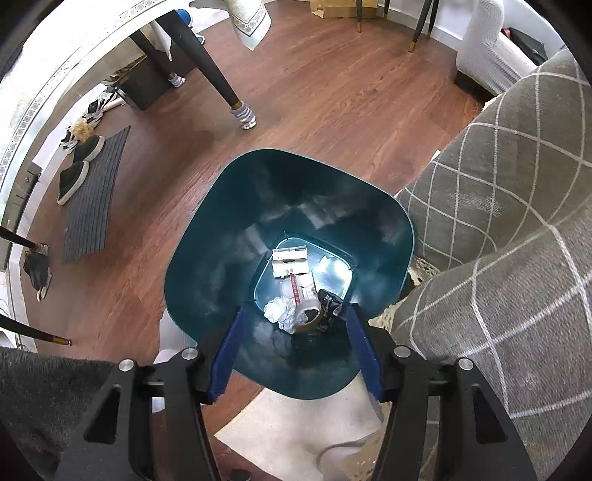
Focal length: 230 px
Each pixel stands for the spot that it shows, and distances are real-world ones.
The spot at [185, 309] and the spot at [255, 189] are 18.3cm apart.
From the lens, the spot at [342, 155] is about 55.4cm away.
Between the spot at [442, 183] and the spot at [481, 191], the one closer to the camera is the spot at [481, 191].
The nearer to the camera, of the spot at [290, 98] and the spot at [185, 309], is the spot at [185, 309].
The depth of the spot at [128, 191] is 60.6cm.
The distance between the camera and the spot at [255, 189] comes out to 30.6cm.
